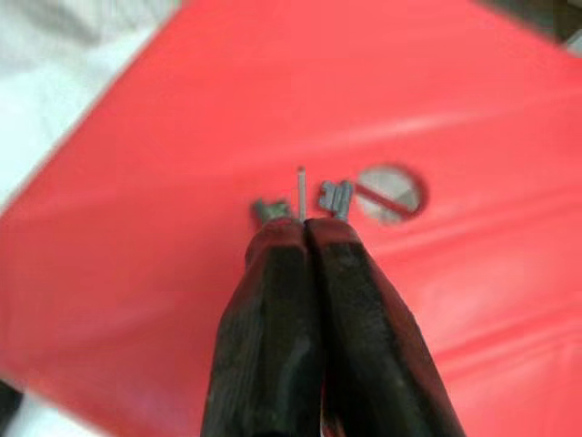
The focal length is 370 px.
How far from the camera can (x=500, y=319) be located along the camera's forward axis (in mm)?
127

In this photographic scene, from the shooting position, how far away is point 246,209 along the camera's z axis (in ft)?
0.43

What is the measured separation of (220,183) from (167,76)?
49mm

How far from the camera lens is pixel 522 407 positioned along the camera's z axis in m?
0.12

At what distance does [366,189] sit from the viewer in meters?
0.14

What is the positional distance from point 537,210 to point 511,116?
44 mm

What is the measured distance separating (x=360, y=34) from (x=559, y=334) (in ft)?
0.47

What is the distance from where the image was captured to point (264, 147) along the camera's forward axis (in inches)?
5.50

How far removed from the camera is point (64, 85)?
0.60m

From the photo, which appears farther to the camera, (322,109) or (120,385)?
(322,109)

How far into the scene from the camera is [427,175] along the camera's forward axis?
14.5cm

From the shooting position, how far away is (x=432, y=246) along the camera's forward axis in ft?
0.44

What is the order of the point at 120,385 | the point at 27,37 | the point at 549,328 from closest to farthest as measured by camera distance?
the point at 120,385, the point at 549,328, the point at 27,37

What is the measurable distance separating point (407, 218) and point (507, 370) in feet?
0.20

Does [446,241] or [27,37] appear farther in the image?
[27,37]

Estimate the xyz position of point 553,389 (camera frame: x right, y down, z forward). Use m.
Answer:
(0.088, 0.058, 0.123)

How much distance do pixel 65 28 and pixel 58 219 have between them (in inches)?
26.30

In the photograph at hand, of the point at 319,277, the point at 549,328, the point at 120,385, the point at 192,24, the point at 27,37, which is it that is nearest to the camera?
the point at 319,277

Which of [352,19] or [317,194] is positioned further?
[352,19]

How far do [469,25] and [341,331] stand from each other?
0.576 feet

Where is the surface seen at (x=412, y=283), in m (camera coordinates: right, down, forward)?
(0.042, 0.024, 0.128)

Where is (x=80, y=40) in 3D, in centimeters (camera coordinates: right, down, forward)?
(-35.6, -29.5, 62.0)

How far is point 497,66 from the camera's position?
0.17 meters
